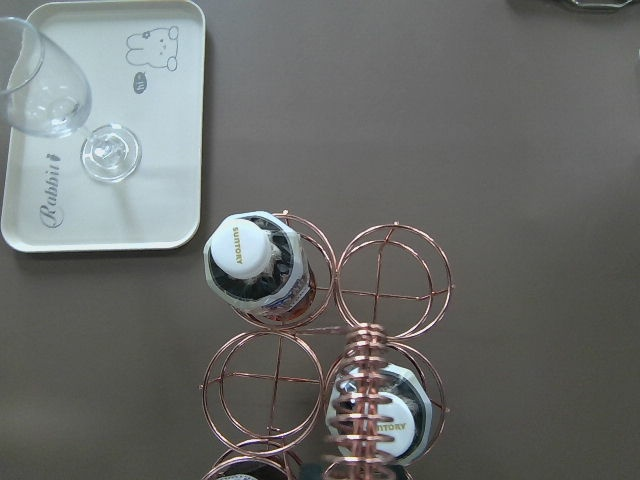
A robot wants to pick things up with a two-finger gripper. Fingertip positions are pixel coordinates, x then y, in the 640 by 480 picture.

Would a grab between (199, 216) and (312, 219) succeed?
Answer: No

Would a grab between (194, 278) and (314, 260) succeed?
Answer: Yes

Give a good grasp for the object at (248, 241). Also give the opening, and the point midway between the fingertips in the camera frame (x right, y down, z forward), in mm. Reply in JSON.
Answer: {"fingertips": [[195, 273], [313, 260]], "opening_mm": 84, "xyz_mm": [-47, 17, 330]}

